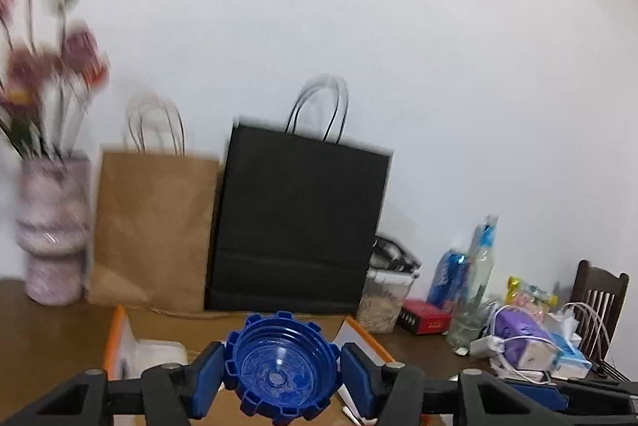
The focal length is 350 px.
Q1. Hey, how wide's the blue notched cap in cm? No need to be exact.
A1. about 5 cm

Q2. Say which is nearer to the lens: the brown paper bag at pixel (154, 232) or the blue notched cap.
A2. the blue notched cap

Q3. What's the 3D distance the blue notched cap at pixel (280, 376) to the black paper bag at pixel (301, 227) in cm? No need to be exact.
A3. about 41 cm

